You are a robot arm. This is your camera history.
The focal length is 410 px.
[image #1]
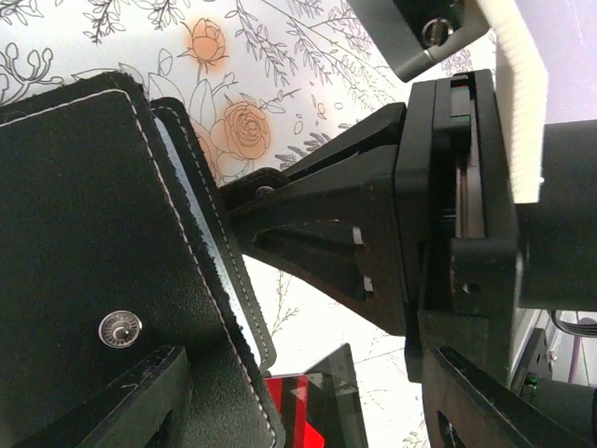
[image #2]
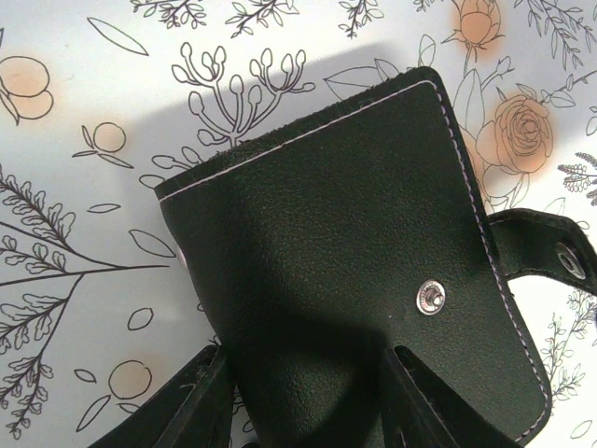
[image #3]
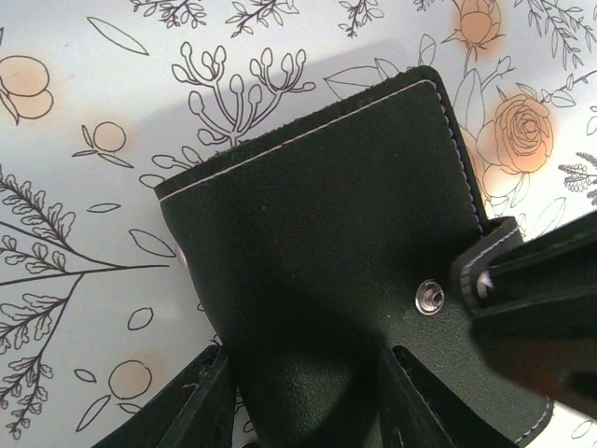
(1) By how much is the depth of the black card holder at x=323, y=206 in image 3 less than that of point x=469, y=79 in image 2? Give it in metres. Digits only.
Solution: 0.038
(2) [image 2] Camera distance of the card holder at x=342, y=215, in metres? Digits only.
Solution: 0.090
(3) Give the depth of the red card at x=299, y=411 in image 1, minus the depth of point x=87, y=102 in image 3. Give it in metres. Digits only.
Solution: 0.104
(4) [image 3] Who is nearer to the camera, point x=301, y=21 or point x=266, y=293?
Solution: point x=266, y=293
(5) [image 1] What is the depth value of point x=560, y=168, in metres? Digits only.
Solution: 0.102
